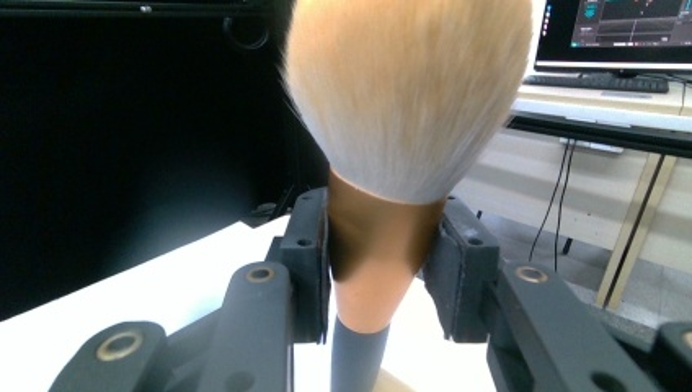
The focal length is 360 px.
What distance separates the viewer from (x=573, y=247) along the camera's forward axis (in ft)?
5.240

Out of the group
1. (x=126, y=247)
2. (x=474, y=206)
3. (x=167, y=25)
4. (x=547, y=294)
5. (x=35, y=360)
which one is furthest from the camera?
(x=474, y=206)

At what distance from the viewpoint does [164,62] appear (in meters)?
1.102

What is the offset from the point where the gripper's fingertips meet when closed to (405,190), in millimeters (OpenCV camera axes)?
(4, -8, -38)

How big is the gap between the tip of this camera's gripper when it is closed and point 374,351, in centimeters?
5.0

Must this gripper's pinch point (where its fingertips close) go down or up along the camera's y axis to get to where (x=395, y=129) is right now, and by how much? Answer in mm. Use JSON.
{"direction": "up", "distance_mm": 18}

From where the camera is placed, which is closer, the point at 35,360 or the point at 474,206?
the point at 35,360

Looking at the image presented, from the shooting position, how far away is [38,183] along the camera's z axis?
3.117ft

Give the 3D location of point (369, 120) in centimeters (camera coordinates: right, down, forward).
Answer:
(0.4, -1.4, 6.5)

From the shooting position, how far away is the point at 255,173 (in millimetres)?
1462

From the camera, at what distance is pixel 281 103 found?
1.473 m

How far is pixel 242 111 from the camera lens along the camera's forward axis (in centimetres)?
134.6

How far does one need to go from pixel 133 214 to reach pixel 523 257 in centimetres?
151.0

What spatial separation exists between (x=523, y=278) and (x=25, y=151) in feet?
3.995

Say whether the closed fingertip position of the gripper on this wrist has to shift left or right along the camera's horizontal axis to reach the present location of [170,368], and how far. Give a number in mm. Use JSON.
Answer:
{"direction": "left", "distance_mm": 37}

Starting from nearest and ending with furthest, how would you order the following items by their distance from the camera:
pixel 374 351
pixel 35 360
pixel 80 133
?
pixel 374 351
pixel 35 360
pixel 80 133

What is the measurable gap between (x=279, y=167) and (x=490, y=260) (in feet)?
4.998

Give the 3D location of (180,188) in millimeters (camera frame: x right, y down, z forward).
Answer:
(-578, -22, 1240)

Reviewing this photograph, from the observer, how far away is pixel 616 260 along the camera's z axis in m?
1.206

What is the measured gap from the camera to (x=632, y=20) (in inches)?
48.43

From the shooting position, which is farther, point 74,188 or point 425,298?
point 74,188

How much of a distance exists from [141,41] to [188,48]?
0.143 m

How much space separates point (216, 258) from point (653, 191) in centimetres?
125.8

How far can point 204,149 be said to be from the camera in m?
1.272

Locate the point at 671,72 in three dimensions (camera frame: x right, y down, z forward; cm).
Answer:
(113.5, -42.5, 122.8)

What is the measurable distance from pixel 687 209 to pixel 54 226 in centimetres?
183.8

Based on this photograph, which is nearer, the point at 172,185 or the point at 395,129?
the point at 395,129
